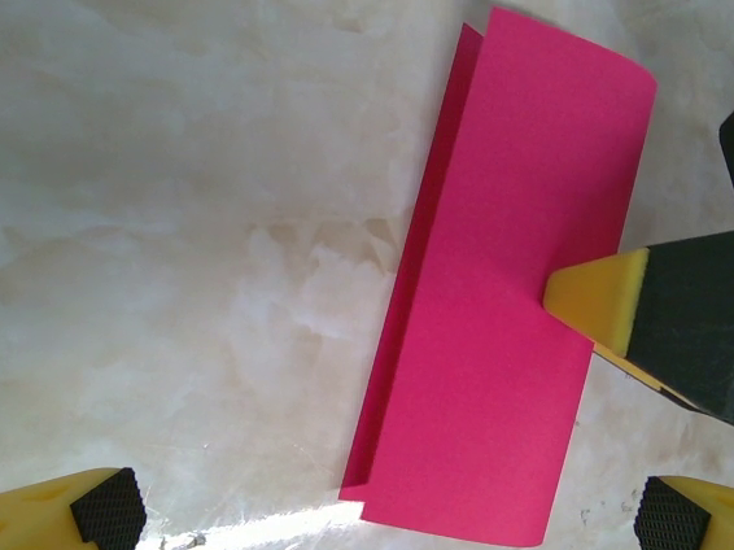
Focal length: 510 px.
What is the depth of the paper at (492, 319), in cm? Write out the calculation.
Real span: about 20.3 cm
Opposite edges: (436, 533), (568, 34)
Span in the image = sqrt((568 - 436)^2 + (533 - 34)^2) = 516 px
Depth = focal length * real span / span in the image = 510 * 20.3 / 516 = 20.1 cm
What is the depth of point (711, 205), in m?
0.311
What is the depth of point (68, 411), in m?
0.139
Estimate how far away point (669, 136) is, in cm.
28.2
